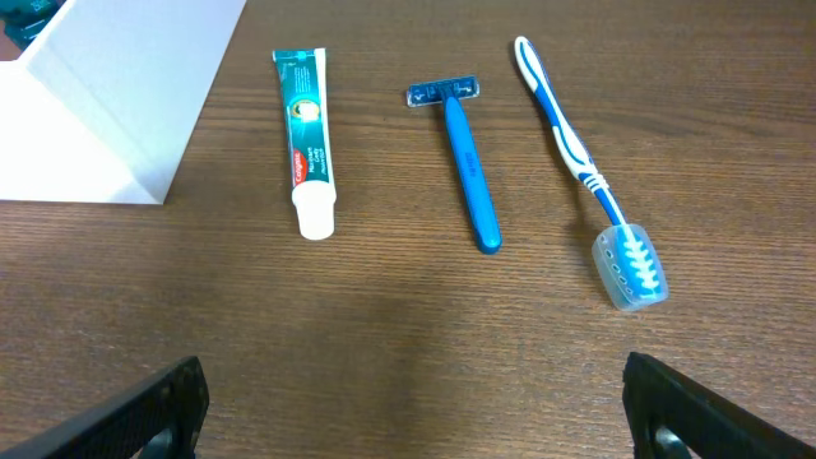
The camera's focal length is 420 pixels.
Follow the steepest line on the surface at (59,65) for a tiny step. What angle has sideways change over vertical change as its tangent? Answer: 2 deg
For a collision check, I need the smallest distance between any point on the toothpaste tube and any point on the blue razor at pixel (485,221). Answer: 47 mm
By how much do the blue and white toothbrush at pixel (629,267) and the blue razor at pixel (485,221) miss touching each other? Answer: 29 mm
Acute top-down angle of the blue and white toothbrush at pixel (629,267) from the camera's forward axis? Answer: 5 deg
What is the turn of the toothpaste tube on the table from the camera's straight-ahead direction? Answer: 5 deg
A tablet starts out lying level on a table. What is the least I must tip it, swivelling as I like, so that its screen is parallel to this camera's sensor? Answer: 29 deg
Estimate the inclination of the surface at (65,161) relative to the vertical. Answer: 2 deg
